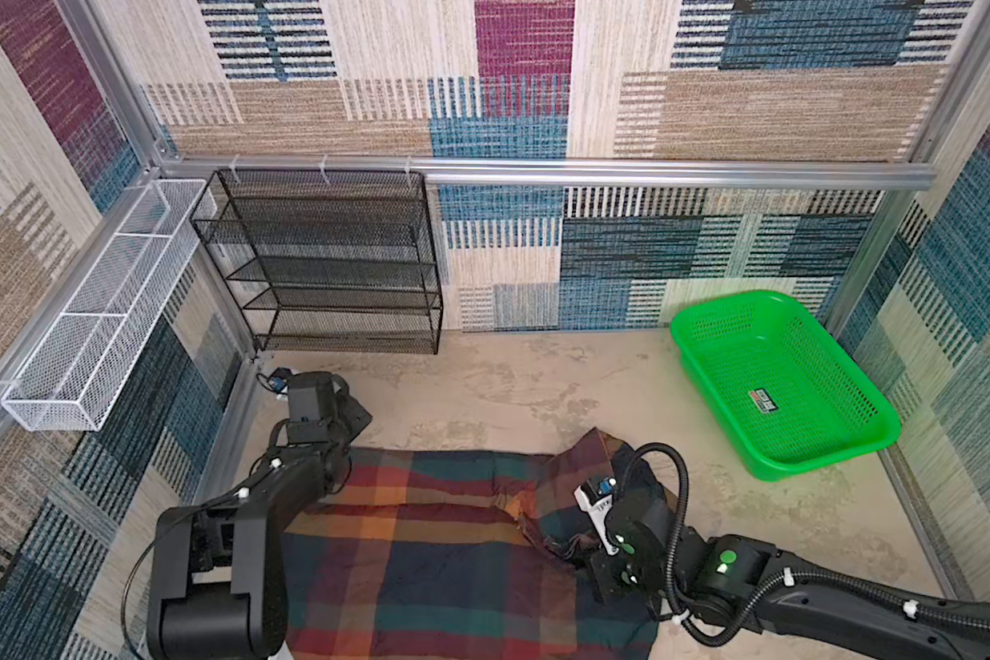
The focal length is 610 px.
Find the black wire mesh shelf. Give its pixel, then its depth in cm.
(363, 275), 116.1 cm
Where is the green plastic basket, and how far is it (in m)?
(786, 401), 1.116 m
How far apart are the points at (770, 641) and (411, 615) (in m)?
0.51
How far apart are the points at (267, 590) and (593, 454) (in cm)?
58.3
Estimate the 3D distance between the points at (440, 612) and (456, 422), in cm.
34.7
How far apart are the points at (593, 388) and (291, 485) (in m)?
0.66
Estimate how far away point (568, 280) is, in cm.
118.4
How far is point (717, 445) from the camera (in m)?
1.07
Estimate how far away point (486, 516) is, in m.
0.96
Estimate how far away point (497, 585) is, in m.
0.90
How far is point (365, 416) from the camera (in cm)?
89.2
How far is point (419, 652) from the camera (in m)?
0.83
